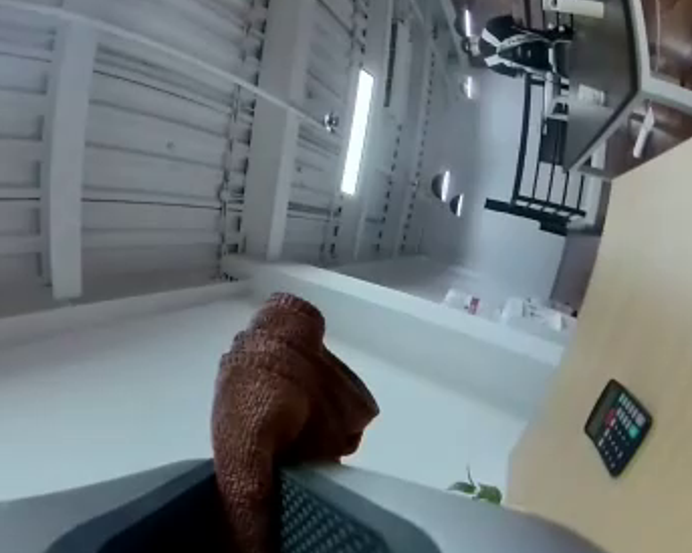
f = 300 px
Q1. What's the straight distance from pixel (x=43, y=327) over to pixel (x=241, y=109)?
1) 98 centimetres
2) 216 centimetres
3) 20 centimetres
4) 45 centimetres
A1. 2

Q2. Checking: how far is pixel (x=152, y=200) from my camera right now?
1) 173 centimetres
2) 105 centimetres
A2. 1

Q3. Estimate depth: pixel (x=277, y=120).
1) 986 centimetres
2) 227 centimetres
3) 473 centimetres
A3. 2

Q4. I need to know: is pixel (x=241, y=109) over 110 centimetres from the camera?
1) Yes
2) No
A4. 1

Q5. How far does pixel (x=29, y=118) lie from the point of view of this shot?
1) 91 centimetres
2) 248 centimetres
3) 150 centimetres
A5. 1

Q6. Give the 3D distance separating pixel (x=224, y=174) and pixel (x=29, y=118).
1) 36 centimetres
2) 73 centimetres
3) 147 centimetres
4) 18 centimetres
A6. 3

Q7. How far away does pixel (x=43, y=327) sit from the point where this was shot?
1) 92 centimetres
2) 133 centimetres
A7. 1

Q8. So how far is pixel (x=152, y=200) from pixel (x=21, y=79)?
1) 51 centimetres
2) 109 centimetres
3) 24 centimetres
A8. 2

